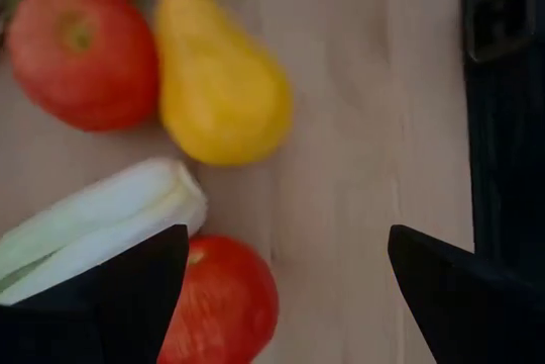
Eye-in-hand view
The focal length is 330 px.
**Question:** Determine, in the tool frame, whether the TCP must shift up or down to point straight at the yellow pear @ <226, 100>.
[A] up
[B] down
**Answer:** A

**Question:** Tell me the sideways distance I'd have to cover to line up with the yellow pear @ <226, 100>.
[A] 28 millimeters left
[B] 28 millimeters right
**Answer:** A

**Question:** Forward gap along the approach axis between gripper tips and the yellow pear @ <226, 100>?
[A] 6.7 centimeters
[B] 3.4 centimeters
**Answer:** A

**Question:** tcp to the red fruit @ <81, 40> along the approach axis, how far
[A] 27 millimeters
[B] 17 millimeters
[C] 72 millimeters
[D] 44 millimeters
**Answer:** C

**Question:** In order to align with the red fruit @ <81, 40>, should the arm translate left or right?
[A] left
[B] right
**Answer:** A

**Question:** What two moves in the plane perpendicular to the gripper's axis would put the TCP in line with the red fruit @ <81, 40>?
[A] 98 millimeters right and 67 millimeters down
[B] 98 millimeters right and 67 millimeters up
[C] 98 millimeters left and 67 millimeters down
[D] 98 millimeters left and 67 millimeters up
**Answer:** D

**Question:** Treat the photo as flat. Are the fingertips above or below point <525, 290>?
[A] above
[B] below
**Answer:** A

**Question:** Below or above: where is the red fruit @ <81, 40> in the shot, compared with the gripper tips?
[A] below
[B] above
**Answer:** B

